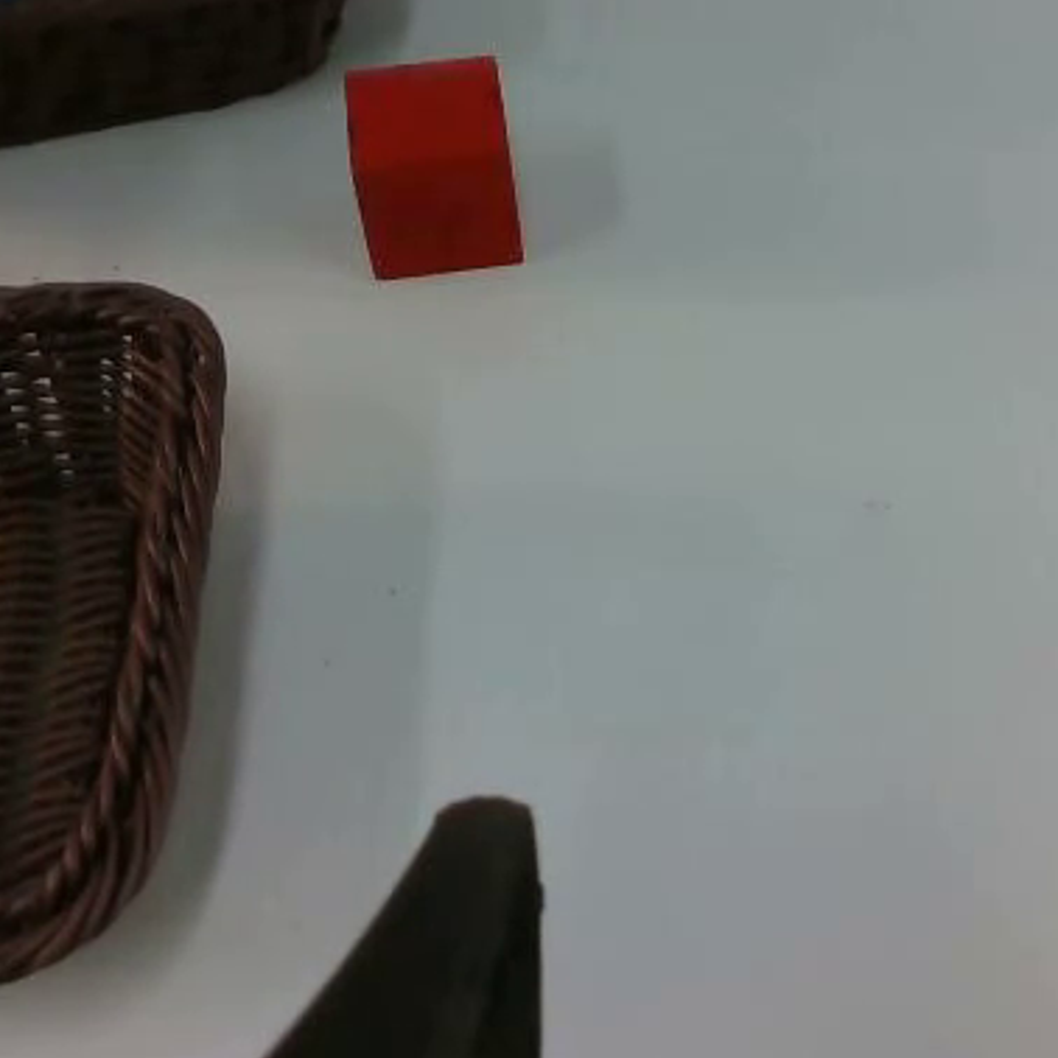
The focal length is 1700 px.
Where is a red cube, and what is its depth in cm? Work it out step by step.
Pixel: (426, 121)
Endpoints: (420, 66), (445, 269)
Size in pixels = sqrt((445 - 420)**2 + (269 - 66)**2) = 205 px
Physical size ~ 6.5 cm
Distance = focal length * physical size / size in pixels = 1700 * 6.5 / 205 = 53.9 cm
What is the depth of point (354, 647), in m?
0.47
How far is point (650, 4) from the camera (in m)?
0.65
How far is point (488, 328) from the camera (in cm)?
54.1
